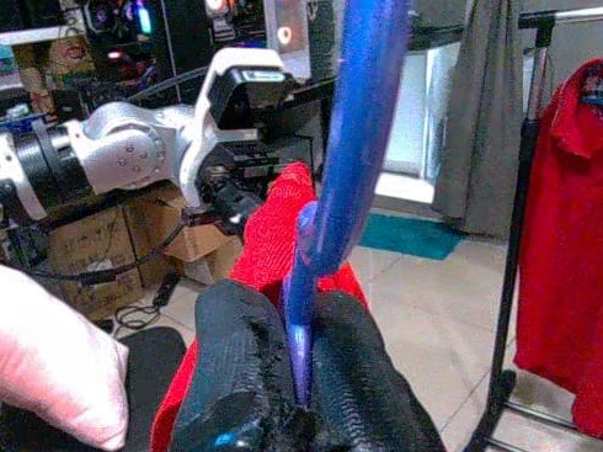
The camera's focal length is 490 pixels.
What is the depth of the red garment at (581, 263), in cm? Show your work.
Physical size ≈ 65.8 cm
Endpoints: (581, 68), (581, 429)
Apparent size = 429 - 68 = 361 px
Distance from the camera = focal length × physical size / apparent size = 490 × 65.8 / 361 = 89.3 cm
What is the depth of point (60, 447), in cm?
83.3
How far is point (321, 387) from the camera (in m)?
0.067
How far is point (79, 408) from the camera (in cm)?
78.6
